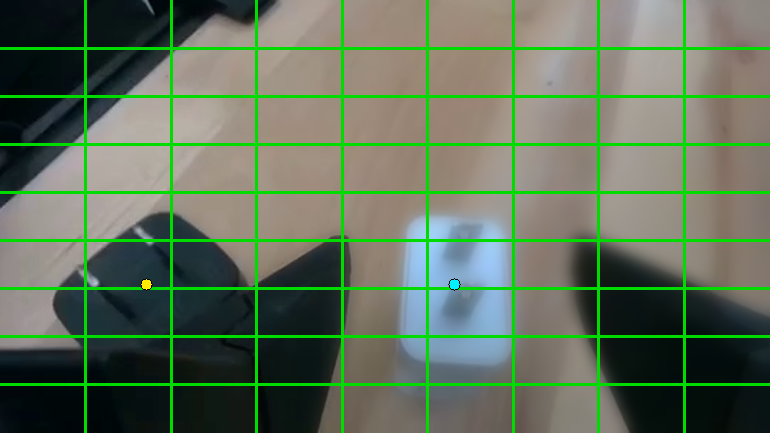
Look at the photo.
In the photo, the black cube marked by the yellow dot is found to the left of the gripper.
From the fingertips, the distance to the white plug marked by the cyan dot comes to 15 millimeters.
